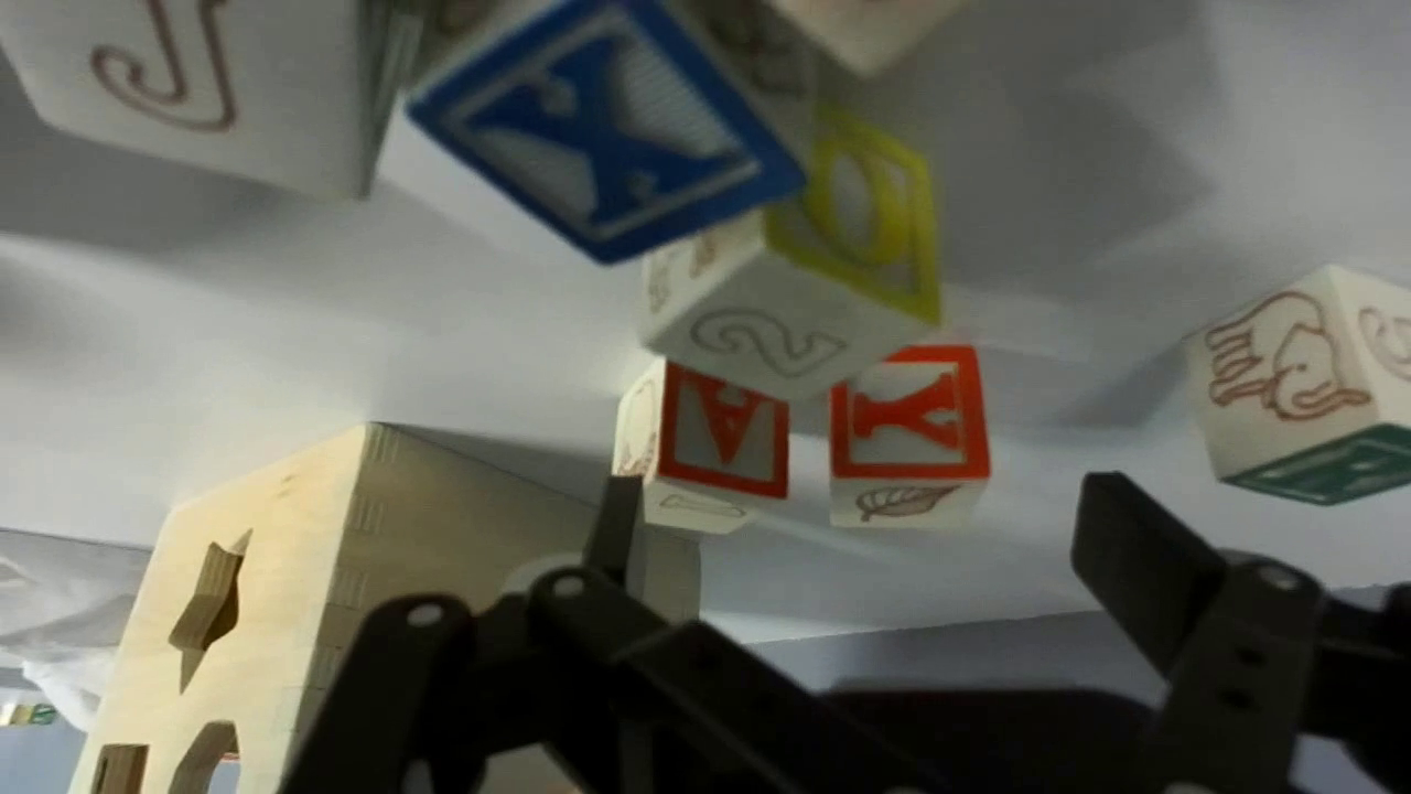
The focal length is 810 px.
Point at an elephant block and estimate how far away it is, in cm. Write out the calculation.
Location: (1284, 365)
Opposite edges: (1298, 281), (1298, 501)
Span in pixels = 501 - 281 = 220 px
Real span: about 4.1 cm
Distance from the camera = focal length * real span / span in pixels = 810 * 4.1 / 220 = 15.1 cm
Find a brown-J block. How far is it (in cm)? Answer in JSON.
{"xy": [209, 88], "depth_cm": 7.4}
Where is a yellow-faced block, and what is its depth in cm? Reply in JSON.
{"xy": [793, 293], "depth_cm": 10.0}
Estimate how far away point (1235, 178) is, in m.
0.12
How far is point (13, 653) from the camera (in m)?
0.34
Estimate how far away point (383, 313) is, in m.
0.17
